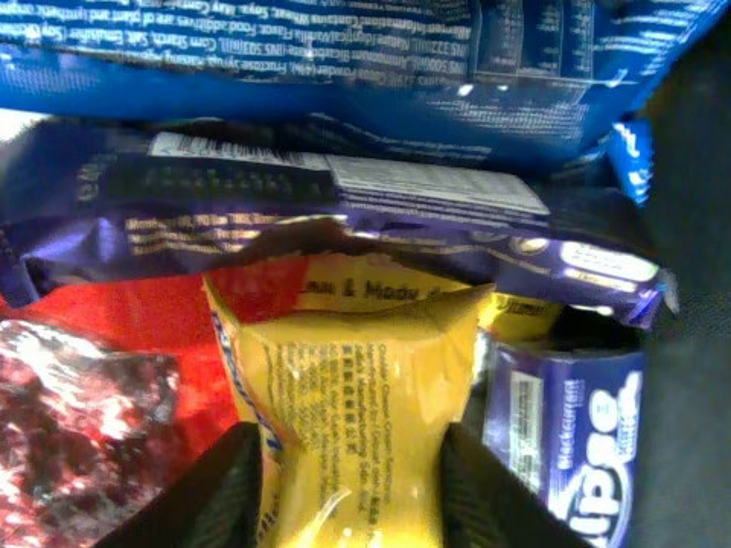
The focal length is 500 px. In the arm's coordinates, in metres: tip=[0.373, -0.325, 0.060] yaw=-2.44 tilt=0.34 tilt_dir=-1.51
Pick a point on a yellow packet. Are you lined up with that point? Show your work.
Yellow packet: at (349, 381)
Spot straight below the gripper: (339, 449)
Error right in the picture ≈ 0.001 m
Error up in the picture ≈ 0.016 m
Picture right, in the arm's axes = (cos(yaw), sin(yaw)) = (cos(-2.44), sin(-2.44)) = (-0.764, -0.645)
Picture up, in the arm's axes = (-sin(yaw), cos(yaw)) = (0.645, -0.764)
Move = error right × picture right + error up × picture up = 0.001 × (-0.764, -0.645) + 0.016 × (0.645, -0.764) = (0.010, -0.013) m
Target = tip + move = (0.373, -0.325) + (0.010, -0.013) = (0.383, -0.338) m
Length of the move = √(0.010² + (-0.013)²) = 0.016 m
Lined up (within 0.02 m)? 0.016 < 0.02, so yes
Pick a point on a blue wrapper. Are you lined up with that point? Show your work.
Blue wrapper: at (113, 204)
Spot straight below the gripper: (339, 449)
Error right in the picture ≈ -0.036 m
Error up in the picture ≈ 0.047 m
Picture right, in the arm's axes = (cos(yaw), sin(yaw)) = (cos(-2.44), sin(-2.44)) = (-0.764, -0.645)
Picture up, in the arm's axes = (-sin(yaw), cos(yaw)) = (0.645, -0.764)
Move = error right × picture right + error up × picture up = -0.036 × (-0.764, -0.645) + 0.047 × (0.645, -0.764) = (0.058, -0.013) m
Target = tip + move = (0.373, -0.325) + (0.058, -0.013) = (0.431, -0.338) m
Length of the move = √(0.058² + (-0.013)²) = 0.059 m
Lined up (within 0.02 m)? 0.059 ≥ 0.02, so no
